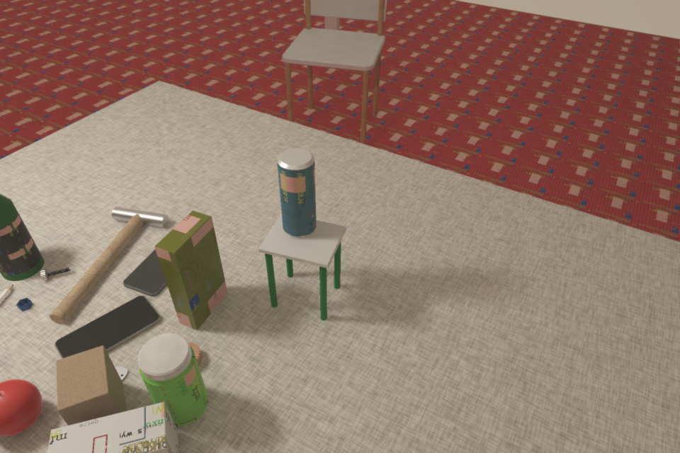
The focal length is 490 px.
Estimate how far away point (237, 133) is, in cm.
126.3
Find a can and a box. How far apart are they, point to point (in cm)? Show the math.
Can: at (297, 192), depth ≈ 69.6 cm
Box: at (193, 269), depth ≈ 73.0 cm
Difference across the image ≈ 19.6 cm
Depth difference = 73.0 − 69.6 = 3.4 cm
Straight-line distance = √(difference across the image² + depth difference²) = √(19.6² + 3.4²) = 19.9 cm
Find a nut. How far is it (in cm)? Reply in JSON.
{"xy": [23, 302], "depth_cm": 82.6}
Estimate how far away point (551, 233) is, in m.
0.983
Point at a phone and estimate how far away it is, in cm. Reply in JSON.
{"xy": [110, 328], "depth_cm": 78.3}
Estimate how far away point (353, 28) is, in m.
3.877
